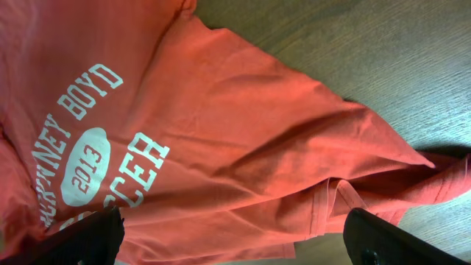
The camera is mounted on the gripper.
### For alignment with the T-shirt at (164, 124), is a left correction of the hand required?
yes

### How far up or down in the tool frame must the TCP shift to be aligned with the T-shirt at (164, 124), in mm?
down: 45 mm

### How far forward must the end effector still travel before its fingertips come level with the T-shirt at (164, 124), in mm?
203 mm

